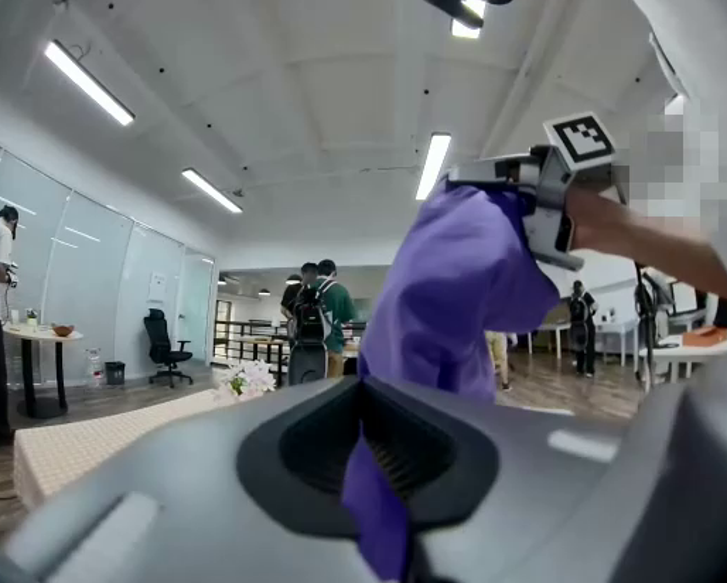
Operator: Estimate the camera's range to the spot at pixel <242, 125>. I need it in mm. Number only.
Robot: 2209
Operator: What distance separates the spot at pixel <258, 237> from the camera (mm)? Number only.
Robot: 4133
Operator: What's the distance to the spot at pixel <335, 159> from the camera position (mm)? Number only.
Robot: 3127
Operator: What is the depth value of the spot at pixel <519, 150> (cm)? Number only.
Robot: 240.6
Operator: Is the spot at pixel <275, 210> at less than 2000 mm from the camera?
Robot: no
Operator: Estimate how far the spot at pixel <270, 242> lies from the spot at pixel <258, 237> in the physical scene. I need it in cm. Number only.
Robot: 36.2
